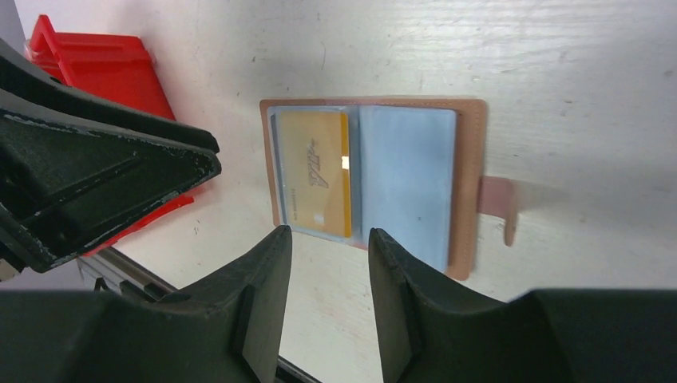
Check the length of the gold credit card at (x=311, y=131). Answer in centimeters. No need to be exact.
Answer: 8 centimeters.
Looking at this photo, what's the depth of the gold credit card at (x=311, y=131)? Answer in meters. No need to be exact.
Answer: 0.23 meters.
